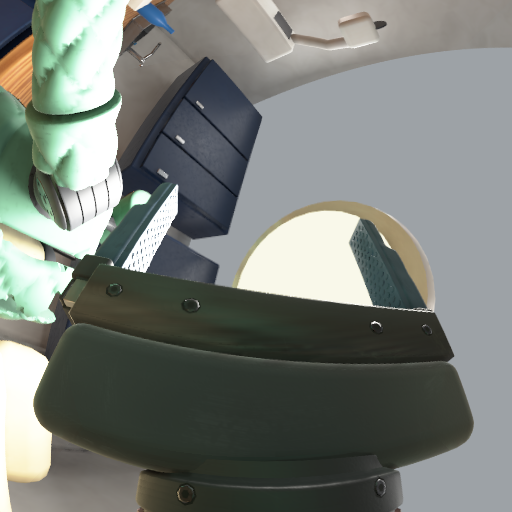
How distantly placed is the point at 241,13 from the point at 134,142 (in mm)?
1649

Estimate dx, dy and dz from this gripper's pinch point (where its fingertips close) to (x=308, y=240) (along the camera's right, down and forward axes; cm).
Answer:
(12.8, -1.5, 50.5)

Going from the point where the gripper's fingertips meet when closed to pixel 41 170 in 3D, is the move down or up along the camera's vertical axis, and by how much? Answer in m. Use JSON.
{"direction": "up", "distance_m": 0.089}

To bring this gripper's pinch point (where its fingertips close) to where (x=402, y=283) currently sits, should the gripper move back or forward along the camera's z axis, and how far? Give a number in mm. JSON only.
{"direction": "back", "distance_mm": 47}

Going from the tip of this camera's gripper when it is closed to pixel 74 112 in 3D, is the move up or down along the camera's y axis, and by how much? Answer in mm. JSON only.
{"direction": "up", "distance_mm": 136}

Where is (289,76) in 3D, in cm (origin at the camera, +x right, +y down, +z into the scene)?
(48.7, -261.1, 307.4)

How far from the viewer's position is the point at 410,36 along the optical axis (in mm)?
1929

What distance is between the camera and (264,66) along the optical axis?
9.795ft

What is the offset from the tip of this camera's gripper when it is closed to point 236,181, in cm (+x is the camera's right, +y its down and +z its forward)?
(-21.2, -75.6, 245.4)

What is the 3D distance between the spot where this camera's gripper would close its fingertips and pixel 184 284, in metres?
0.10

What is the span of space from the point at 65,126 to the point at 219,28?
3699mm

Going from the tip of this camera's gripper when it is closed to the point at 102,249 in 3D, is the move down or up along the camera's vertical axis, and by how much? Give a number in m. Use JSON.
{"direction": "down", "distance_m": 0.023}

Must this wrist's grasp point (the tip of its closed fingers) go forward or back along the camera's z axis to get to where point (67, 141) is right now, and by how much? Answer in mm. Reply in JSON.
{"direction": "forward", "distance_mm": 71}

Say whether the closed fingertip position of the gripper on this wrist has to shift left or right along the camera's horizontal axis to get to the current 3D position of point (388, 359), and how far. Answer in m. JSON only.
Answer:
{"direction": "right", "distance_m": 0.026}

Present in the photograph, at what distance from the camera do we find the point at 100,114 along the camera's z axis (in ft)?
0.74

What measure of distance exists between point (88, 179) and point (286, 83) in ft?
12.73

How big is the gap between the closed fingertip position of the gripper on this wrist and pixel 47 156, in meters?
0.29

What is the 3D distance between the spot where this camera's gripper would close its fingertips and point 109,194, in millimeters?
312

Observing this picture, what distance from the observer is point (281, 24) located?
185.7cm

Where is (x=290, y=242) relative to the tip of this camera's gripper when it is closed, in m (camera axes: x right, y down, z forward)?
(0.085, -0.011, 0.536)
